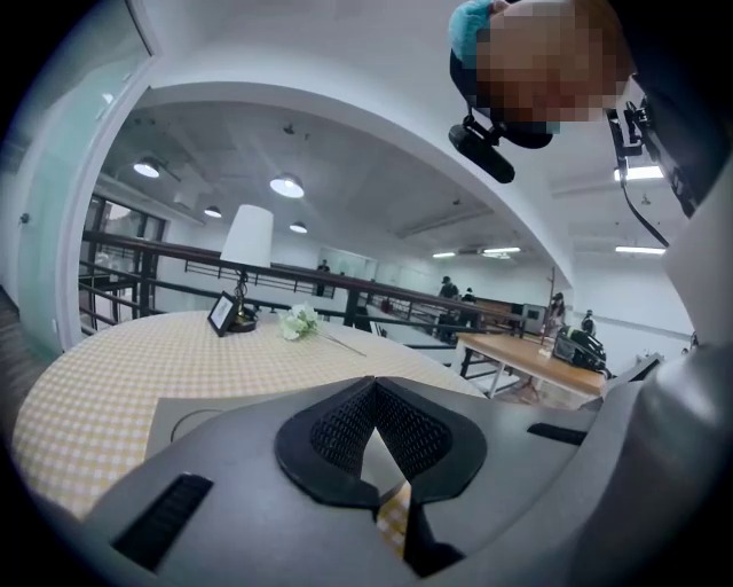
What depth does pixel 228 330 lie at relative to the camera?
1.341ft

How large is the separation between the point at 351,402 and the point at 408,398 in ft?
0.099

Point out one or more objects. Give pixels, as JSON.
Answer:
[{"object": "tray", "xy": [195, 419]}]

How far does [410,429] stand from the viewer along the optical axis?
7.4 centimetres

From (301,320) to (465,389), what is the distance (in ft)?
1.731

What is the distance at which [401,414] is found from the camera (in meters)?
0.081

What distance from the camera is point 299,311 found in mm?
524

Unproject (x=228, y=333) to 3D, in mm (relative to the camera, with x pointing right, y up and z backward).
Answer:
(-402, -115, -403)

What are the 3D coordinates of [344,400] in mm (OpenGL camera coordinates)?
(-13, -55, -78)

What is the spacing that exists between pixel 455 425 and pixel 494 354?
119.4cm

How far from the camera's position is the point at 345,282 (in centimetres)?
101.5

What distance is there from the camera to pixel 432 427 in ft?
0.209

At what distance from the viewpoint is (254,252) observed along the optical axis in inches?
17.10

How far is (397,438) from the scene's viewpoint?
8.1cm
